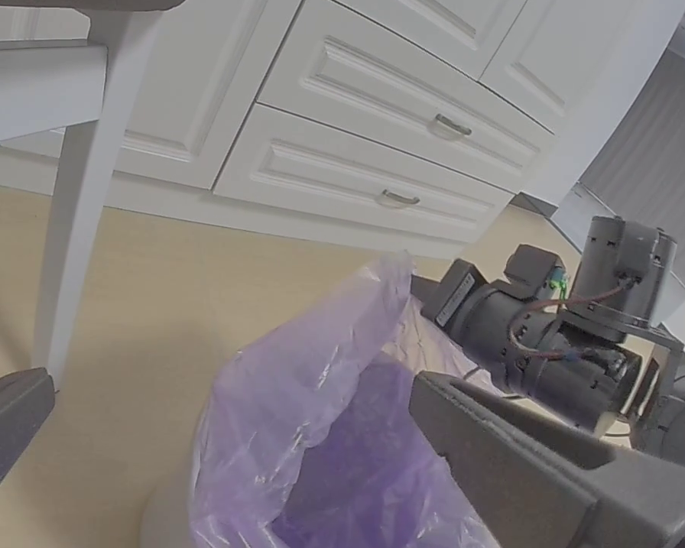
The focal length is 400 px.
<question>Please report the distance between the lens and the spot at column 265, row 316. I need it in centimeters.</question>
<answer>63.8 centimeters</answer>
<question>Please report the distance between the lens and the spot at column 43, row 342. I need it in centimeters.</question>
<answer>28.0 centimeters</answer>
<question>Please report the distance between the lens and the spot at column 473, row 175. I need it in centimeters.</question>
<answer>91.0 centimeters</answer>
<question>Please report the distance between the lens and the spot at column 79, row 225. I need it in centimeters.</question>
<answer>20.9 centimeters</answer>
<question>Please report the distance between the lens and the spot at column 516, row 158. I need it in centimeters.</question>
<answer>93.8 centimeters</answer>
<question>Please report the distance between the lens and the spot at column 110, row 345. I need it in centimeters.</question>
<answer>44.0 centimeters</answer>
